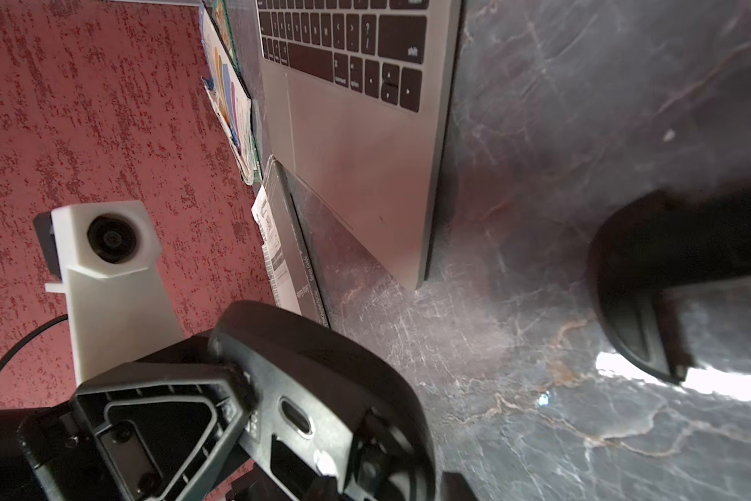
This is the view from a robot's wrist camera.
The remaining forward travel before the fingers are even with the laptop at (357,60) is 0.174 metres.
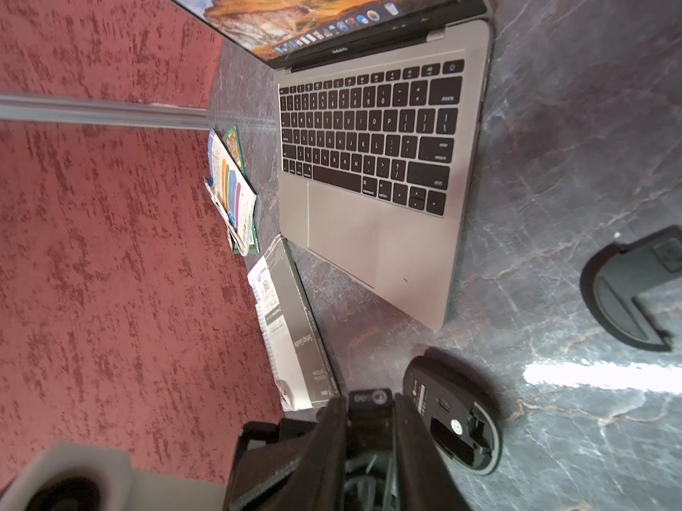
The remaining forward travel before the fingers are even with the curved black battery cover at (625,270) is 0.070 metres.
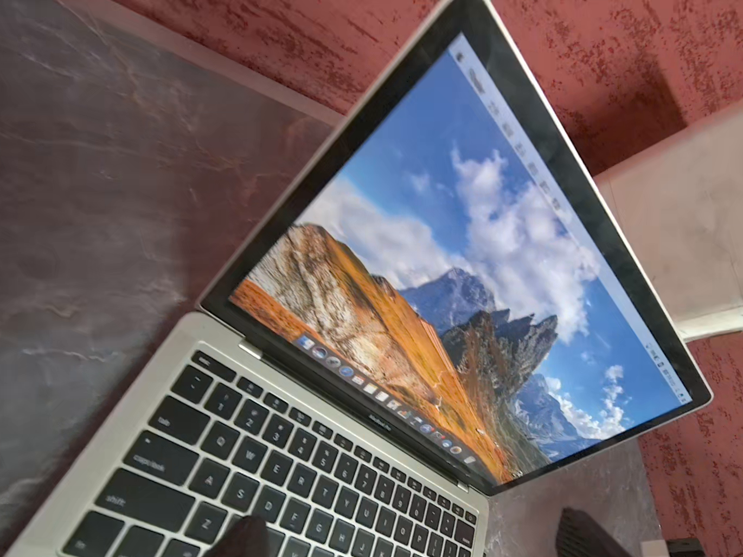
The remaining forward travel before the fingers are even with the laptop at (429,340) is 0.147 metres.
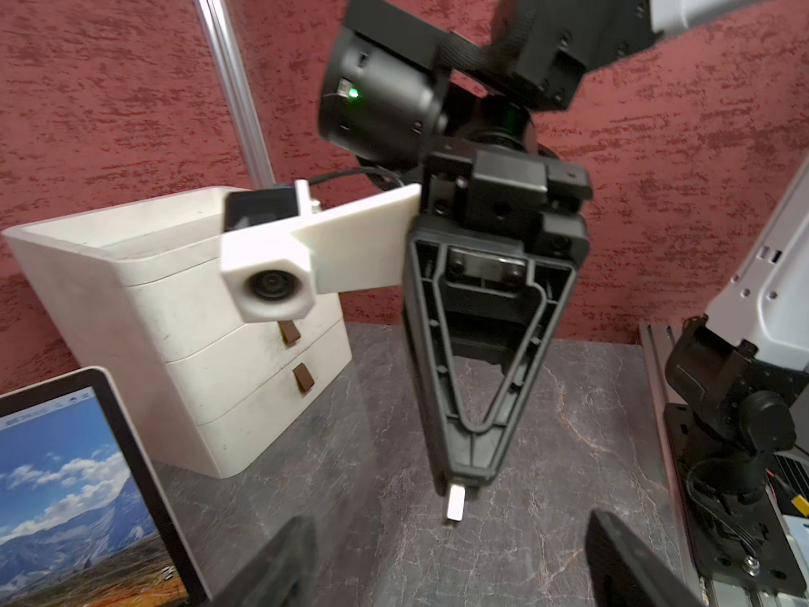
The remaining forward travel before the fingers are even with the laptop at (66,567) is 0.097 metres.
